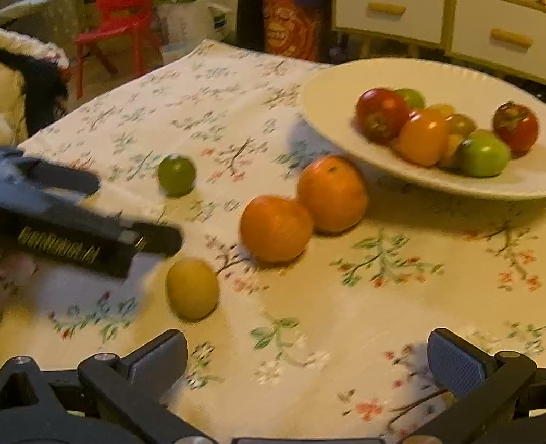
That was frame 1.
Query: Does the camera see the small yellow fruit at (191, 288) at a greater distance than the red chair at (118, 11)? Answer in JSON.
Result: {"result": false}
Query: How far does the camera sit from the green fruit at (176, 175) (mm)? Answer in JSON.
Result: {"result_mm": 251}
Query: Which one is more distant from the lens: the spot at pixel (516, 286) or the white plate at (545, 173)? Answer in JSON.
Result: {"result": "white plate at (545, 173)"}
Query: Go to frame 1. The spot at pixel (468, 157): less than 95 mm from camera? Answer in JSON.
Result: {"result": false}
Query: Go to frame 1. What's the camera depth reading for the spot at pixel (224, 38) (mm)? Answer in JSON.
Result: {"result_mm": 1598}
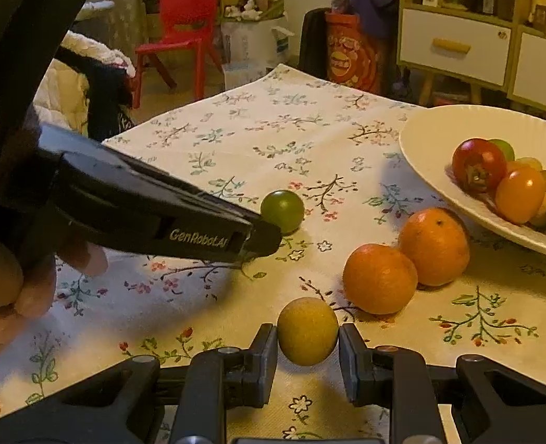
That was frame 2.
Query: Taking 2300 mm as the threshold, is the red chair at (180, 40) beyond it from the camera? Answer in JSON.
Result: {"result": false}
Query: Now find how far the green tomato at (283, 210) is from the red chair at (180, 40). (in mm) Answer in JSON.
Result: {"result_mm": 1513}
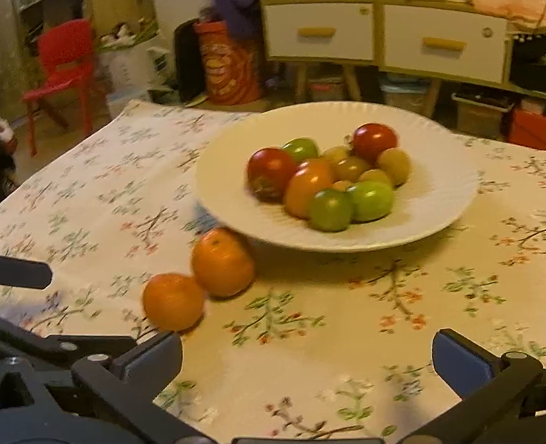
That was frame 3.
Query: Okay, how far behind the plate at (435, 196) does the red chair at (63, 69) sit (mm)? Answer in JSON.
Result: {"result_mm": 1243}
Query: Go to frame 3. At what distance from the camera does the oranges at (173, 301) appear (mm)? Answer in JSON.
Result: {"result_mm": 210}
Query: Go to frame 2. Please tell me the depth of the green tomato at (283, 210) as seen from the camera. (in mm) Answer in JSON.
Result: {"result_mm": 227}
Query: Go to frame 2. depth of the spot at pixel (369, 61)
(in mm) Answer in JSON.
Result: {"result_mm": 1335}
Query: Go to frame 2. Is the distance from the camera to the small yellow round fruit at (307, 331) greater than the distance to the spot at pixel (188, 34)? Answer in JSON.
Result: {"result": false}
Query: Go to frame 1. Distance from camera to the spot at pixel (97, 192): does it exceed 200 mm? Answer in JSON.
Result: {"result": true}
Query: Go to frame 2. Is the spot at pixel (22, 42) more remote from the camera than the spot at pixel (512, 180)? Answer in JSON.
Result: {"result": false}
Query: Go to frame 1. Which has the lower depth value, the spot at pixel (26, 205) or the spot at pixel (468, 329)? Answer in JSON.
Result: {"result": "spot at pixel (26, 205)"}
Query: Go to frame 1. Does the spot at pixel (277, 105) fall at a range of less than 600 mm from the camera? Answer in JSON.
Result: {"result": true}
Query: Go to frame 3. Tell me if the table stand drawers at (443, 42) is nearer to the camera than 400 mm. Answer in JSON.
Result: {"result": false}
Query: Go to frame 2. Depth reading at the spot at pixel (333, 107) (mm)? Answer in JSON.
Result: {"result_mm": 432}
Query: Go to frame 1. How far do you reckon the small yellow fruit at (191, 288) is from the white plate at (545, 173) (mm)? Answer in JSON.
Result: {"result_mm": 223}
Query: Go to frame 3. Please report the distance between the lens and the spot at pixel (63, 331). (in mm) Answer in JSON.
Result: {"result_mm": 236}
